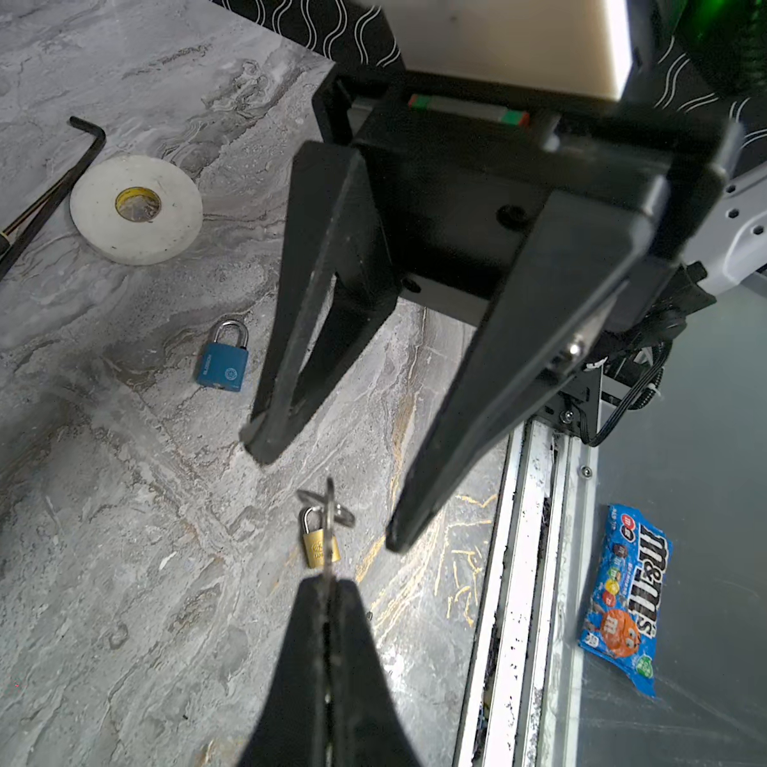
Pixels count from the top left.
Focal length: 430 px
If you faced the camera, which of your ears, right or left, would be nearer to the blue padlock? Right
If a gripper carried one of them right in front of its camera, which would leave less of the scene visible, the white tape roll or the blue padlock? The white tape roll
Would the claim that the white tape roll is larger than the blue padlock be incorrect for the real objects? No
Tracing a straight line with your finger from the blue padlock toward the hex key seen at <87, 156>, do you move right or left? Left
Where would the white tape roll land, top or bottom, once the image is given a quarter-turn clockwise? Top
Which half of the photo would a careless crop have to discard to lose the white tape roll, right or left? Left
